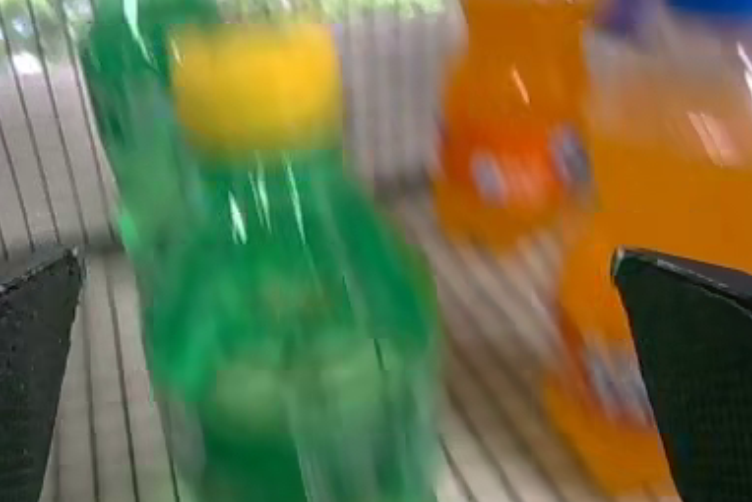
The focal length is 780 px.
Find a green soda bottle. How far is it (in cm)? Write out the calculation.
Pixel: (312, 380)
Opposite edges: (149, 352), (438, 344)
Apparent size = sqrt((438 - 149)^2 + (352 - 344)^2) = 289 px
True size: about 5.8 cm
Distance = focal length * true size / apparent size = 780 * 5.8 / 289 = 15.7 cm
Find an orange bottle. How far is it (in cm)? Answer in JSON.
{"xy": [512, 154], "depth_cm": 32.8}
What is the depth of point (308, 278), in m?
0.14
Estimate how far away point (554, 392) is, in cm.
24.9
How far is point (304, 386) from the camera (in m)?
0.14
